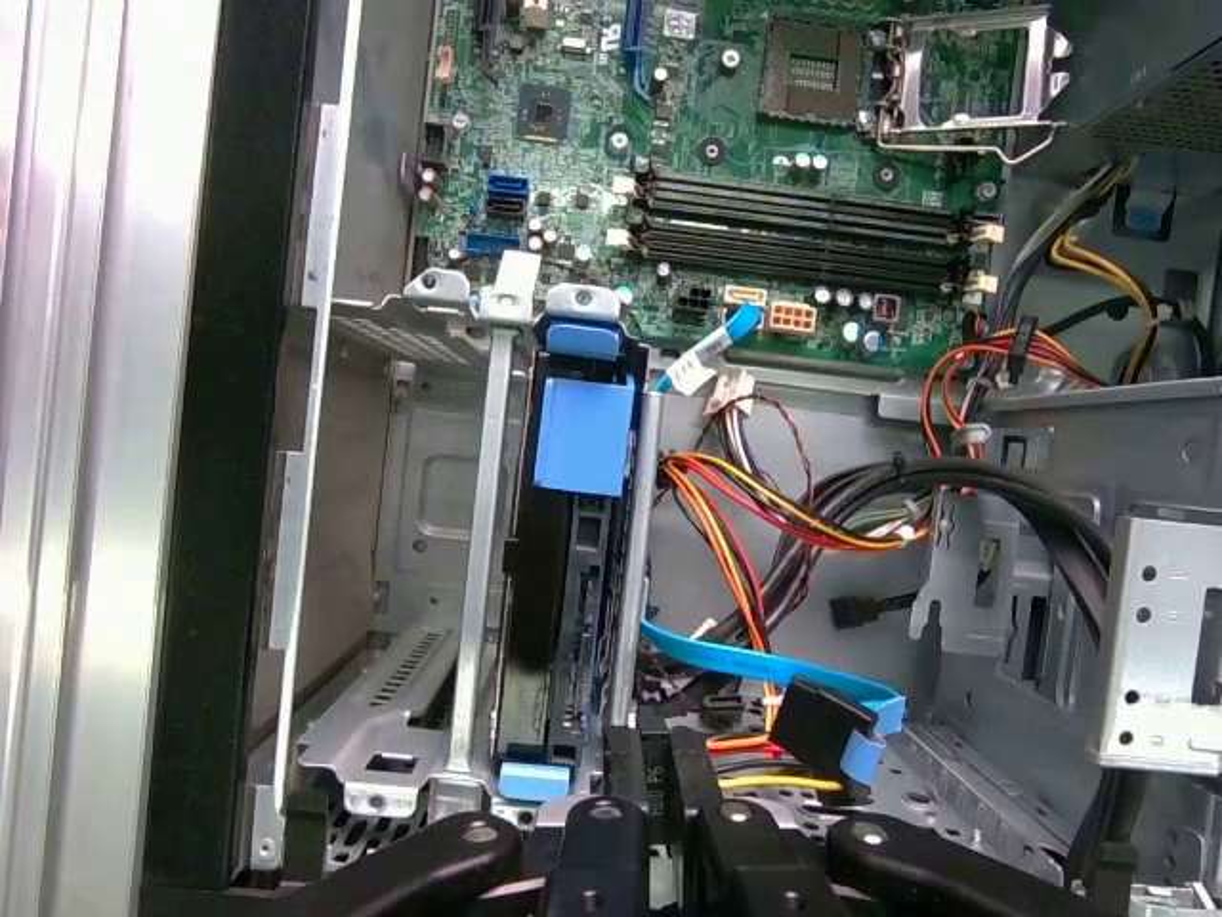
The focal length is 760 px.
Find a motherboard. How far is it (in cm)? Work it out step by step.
Location: (680, 151)
Edge pixels: (416, 174), (1001, 186)
Size in pixels = sqrt((1001 - 416)^2 + (186 - 174)^2) = 585 px
True size: about 24.3 cm
Distance from the camera = focal length * true size / size in pixels = 760 * 24.3 / 585 = 31.6 cm
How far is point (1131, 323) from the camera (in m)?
0.33
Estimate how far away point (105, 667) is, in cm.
33.2
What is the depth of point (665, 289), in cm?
31.5
